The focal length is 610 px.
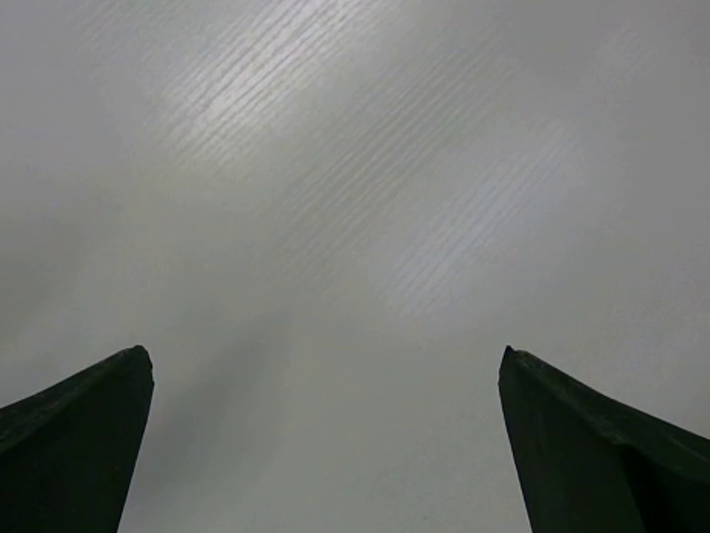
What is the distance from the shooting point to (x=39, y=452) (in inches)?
3.75

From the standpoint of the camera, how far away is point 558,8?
1.057ft

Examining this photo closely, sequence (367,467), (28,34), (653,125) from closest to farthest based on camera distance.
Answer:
(28,34), (367,467), (653,125)

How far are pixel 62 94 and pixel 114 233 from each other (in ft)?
0.196

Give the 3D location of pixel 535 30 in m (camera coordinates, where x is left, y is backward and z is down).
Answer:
(-0.094, -0.319, -0.123)

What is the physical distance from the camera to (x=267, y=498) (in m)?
0.300

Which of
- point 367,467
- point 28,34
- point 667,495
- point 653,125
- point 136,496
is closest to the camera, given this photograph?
point 667,495

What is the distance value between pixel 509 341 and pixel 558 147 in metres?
0.110

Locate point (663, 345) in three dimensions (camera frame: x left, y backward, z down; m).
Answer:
(-0.196, -0.381, 0.050)

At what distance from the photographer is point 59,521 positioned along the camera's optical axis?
0.101m

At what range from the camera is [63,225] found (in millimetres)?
253

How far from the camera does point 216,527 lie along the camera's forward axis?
0.292 m

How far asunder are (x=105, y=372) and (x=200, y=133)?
0.164m

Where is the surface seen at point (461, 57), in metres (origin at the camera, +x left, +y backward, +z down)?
(-0.053, -0.306, -0.105)

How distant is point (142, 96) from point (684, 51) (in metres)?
0.304

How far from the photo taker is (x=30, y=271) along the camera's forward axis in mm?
250

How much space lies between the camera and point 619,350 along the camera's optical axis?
0.368 meters

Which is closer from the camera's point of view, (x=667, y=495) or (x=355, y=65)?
(x=667, y=495)

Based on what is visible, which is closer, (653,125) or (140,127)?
(140,127)

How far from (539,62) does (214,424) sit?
0.249 m

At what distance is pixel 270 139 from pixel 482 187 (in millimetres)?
115

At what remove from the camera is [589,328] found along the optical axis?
14.07 inches

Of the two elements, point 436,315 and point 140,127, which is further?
point 436,315
